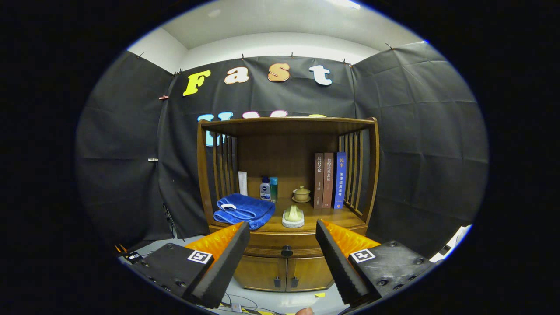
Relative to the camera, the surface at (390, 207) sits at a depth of 76.4 cm.
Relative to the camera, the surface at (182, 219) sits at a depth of 106.5 cm.
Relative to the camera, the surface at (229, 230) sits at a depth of 11.2 cm.
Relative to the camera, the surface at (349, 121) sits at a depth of 37.3 cm.
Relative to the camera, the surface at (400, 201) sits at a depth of 69.5 cm.
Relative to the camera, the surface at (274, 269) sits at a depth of 37.9 cm.
